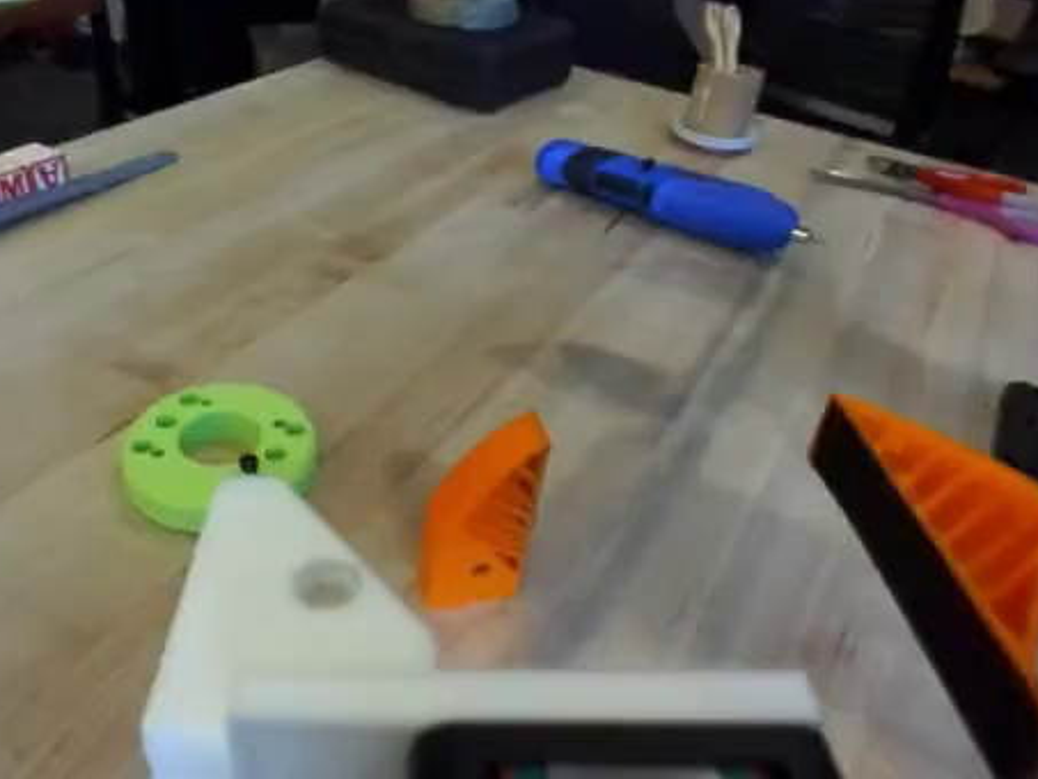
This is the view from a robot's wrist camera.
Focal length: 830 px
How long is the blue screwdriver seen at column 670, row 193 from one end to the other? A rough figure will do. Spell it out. Twenty-two centimetres.
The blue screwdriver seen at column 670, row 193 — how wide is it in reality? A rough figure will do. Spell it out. Four centimetres.
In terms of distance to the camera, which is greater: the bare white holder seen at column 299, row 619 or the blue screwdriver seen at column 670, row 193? The blue screwdriver.
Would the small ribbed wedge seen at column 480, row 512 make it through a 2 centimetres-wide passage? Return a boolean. False
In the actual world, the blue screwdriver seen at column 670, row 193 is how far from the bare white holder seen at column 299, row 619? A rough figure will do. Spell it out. Fifty-eight centimetres.
